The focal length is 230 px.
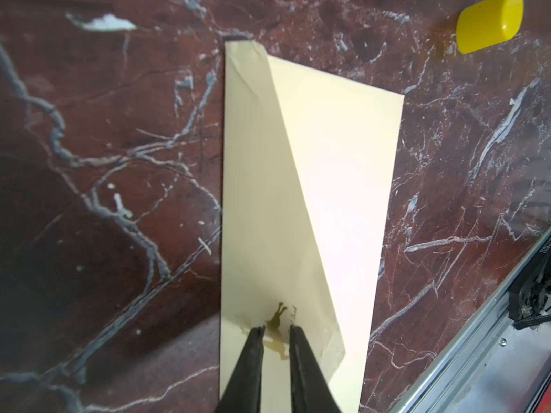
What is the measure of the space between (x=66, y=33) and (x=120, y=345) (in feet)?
0.340

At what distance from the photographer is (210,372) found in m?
0.114

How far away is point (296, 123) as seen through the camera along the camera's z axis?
0.110m

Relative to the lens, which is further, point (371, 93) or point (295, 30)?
point (371, 93)

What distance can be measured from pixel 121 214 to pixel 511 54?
11.89 inches

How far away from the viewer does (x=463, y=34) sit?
0.153 metres

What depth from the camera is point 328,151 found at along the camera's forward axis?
4.81 inches

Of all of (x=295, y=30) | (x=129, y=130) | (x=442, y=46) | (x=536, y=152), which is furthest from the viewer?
(x=536, y=152)

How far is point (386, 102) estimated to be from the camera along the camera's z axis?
136mm

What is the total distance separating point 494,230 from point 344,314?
0.209 meters

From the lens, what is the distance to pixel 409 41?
136 mm

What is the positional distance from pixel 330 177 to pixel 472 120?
5.88 inches

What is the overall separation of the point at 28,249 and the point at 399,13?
196 mm

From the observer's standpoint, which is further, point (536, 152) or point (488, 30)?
point (536, 152)

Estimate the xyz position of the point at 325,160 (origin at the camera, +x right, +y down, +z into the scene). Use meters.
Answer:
(0.026, -0.023, 0.122)

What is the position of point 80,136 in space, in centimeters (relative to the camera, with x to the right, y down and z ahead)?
(-6.4, -2.1, 7.5)

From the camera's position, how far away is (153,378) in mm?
101

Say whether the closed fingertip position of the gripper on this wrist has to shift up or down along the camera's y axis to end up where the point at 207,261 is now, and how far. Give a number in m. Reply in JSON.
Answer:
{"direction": "up", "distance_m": 0.027}

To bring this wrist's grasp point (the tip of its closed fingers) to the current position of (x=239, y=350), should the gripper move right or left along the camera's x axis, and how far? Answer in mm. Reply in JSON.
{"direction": "left", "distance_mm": 18}

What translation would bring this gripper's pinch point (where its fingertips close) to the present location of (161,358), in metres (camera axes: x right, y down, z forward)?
(-0.050, 0.012, 0.006)

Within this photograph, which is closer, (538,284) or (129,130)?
(129,130)

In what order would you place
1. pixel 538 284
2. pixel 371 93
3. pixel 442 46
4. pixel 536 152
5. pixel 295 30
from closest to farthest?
pixel 295 30 → pixel 371 93 → pixel 442 46 → pixel 536 152 → pixel 538 284

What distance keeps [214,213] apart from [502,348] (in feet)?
1.369

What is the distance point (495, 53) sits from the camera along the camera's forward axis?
18.2cm

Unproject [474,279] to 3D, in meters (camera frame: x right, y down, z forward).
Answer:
(0.206, 0.071, 0.240)

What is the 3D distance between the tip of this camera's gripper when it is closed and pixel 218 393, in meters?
0.055

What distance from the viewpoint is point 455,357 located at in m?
0.249
